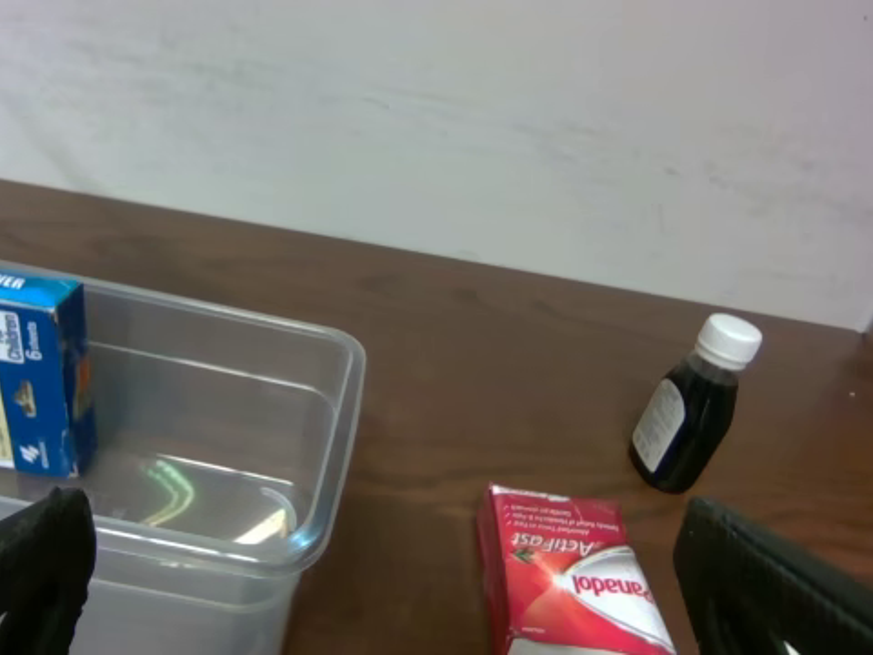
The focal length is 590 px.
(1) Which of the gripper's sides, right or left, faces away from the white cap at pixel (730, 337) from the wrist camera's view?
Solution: left
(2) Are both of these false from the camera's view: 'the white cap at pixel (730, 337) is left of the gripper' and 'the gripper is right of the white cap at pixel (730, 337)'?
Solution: yes
